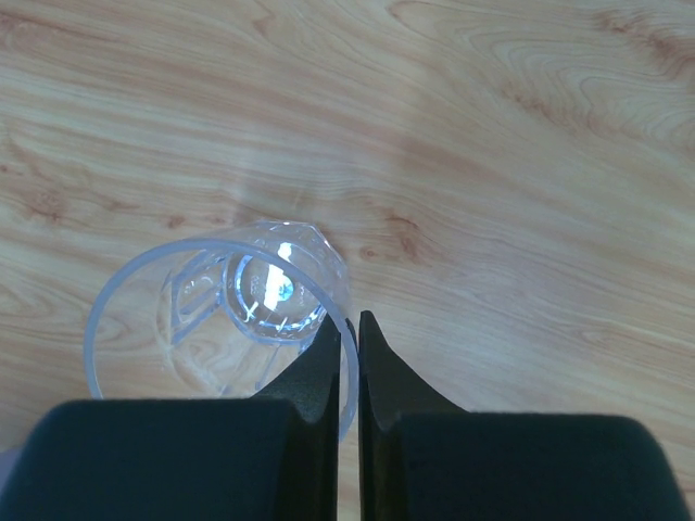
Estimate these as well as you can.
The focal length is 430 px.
Operator: how far point column 388, row 233 from point column 510, row 49
[1] 5.4 cm
[2] 9.4 cm
Robot: 2
Operator: Guess how far point column 388, row 233 is from the lens.
[1] 72.5 cm
[2] 38.1 cm
[3] 20.1 cm
Robot: 3
Operator: How far away does point column 301, row 487 sit from the point where this was shot?
[1] 7.2 cm
[2] 2.7 cm
[3] 4.4 cm
[4] 11.7 cm
Robot: 3
Operator: In the actual world, point column 96, row 208 is how far from point column 128, row 337?
[1] 14.4 cm
[2] 3.4 cm
[3] 29.9 cm
[4] 7.0 cm
Robot: 4
Operator: Along the viewing direction, how far away is point column 128, row 337?
[1] 22.8 cm
[2] 39.6 cm
[3] 68.7 cm
Robot: 1
Operator: What's the camera's distance to point column 556, row 234?
[1] 61.4 cm
[2] 34.4 cm
[3] 19.3 cm
Robot: 3
Operator: I want to know how far point column 96, row 208 is from the camera.
[1] 21.2 cm
[2] 13.6 cm
Robot: 1
